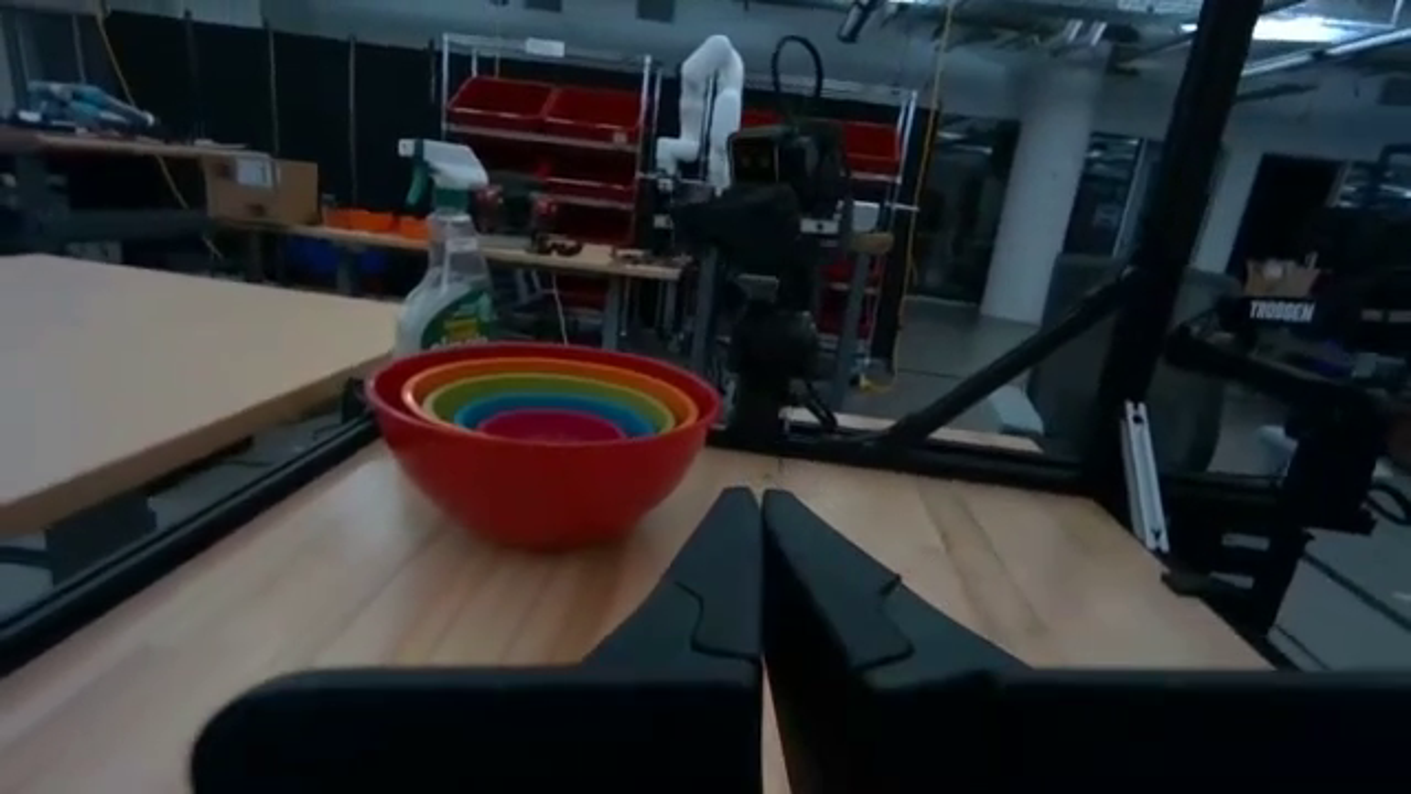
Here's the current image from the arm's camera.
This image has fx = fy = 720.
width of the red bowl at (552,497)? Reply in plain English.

About 21.2 cm, judging by the image.

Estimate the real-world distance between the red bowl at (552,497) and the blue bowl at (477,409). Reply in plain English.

About 17.1 cm apart.

